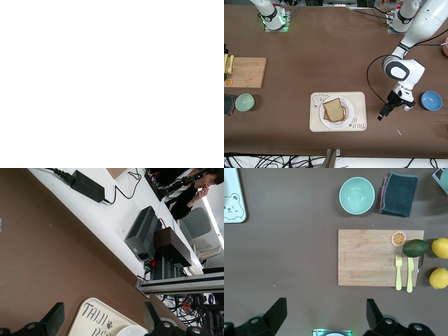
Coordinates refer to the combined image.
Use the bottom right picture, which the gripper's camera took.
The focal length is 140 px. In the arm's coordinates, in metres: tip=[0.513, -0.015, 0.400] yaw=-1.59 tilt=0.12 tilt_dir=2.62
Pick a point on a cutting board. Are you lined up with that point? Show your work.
Cutting board: pixel (371, 257)
Where the gripper would land: (338, 246)
Offset right in the image ~ 0.130 m
Offset up in the image ~ -0.047 m
Image right, in the arm's axes = (cos(yaw), sin(yaw)) = (cos(-1.59), sin(-1.59)) = (-0.019, -1.000)
Image up, in the arm's axes = (-sin(yaw), cos(yaw)) = (1.000, -0.019)
Move = offset right * image right + offset up * image up = 0.130 * (-0.019, -1.000) + (-0.047) * (1.000, -0.019) = (-0.049, -0.129) m
Goal = tip + move = (0.513, -0.015) + (-0.049, -0.129) = (0.464, -0.144) m
Length of the move = sqrt((-0.049)**2 + (-0.129)**2) = 0.138 m
Lined up (within 0.02 m)? 0.138 >= 0.02, so no
